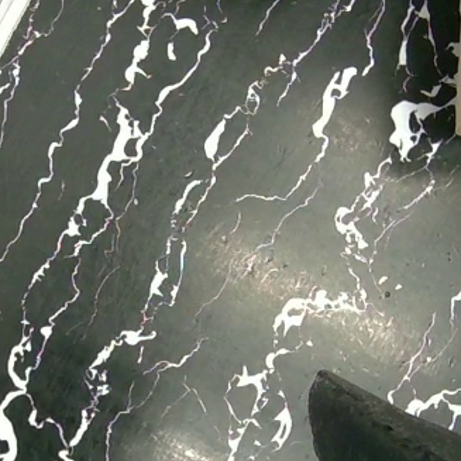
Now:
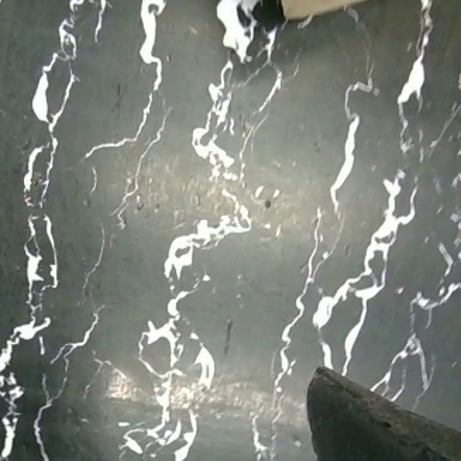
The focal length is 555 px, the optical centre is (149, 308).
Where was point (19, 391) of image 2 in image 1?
[105, 389]
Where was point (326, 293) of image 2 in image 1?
[418, 396]
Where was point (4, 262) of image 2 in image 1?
[134, 269]
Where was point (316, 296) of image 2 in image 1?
[408, 396]
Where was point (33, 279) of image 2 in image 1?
[153, 293]
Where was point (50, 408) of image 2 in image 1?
[127, 414]
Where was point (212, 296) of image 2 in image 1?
[309, 362]
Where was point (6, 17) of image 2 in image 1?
[207, 65]
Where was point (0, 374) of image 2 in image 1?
[95, 368]
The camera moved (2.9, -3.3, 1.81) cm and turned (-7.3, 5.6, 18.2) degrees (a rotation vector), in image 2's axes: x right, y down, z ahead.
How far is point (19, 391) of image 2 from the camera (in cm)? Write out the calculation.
Match in image 1: (105, 389)
Lens distortion: small
Without the rotation = (105, 389) rotated by (7.3, -5.6, -18.2) degrees = (68, 338)
Parallax in y = 338 − 391 = -53 px
Pixels from centre = 338 − 308 = 30 px
Depth = (focal length × move down − pixels from centre × move ahead) / parallax = (555 × (-3.3) − 30 × 1.81) / (-53) = (-1831.5 − 54.3) / (-53) = -1885.8 / (-53) = 35.6 cm
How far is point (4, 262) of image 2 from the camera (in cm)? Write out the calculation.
Match in image 1: (134, 269)
Lens distortion: small
Without the rotation = (134, 269) rotated by (7.3, -5.6, -18.2) degrees = (56, 213)
Parallax in x = 56 − 4 = 52 px
Pixels from centre = 56 − 149 = -93 px
Depth = (focal length × move right − pixels from centre × move ahead) / parallax = (555 × 2.9 − (-93) × 1.81) / 52 = (1609.5 − (-168.33)) / 52 = 1777.83 / 52 = 34.2 cm
